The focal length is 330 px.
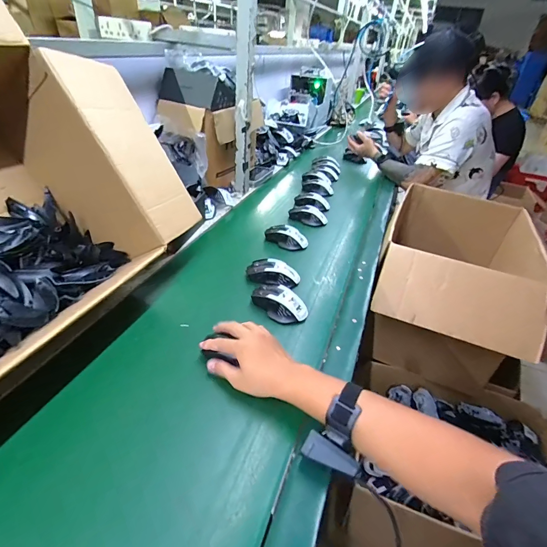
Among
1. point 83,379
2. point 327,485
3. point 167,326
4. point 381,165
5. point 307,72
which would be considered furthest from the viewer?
point 307,72

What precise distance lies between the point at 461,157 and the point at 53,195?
125.1 cm

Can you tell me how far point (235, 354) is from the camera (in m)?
0.486

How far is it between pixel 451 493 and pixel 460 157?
1.166 meters

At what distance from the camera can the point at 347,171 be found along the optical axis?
1.606m

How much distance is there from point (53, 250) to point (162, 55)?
706 mm

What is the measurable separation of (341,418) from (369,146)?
4.092 ft

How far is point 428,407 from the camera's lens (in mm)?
948

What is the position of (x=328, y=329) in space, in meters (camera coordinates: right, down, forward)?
(0.104, 0.107, 0.624)

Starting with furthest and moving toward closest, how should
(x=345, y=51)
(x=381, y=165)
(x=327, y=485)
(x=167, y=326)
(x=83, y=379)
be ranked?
(x=345, y=51)
(x=381, y=165)
(x=167, y=326)
(x=83, y=379)
(x=327, y=485)

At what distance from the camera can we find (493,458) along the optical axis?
1.038ft

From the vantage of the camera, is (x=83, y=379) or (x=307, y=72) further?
(x=307, y=72)

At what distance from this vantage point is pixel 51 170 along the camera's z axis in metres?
0.624

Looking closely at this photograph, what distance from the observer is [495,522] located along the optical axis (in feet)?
0.895

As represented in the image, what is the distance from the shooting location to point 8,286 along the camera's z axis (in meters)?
0.493

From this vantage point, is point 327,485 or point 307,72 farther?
point 307,72

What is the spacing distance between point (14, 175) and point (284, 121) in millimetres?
1319

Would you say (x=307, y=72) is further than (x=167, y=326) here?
Yes

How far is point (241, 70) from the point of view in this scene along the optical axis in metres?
0.904

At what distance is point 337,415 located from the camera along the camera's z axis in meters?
0.401

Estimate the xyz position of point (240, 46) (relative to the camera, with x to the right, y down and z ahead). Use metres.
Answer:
(-0.089, -0.608, 0.880)

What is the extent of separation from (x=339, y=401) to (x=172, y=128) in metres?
0.907

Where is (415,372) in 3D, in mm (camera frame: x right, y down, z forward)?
(415, 288, 960)
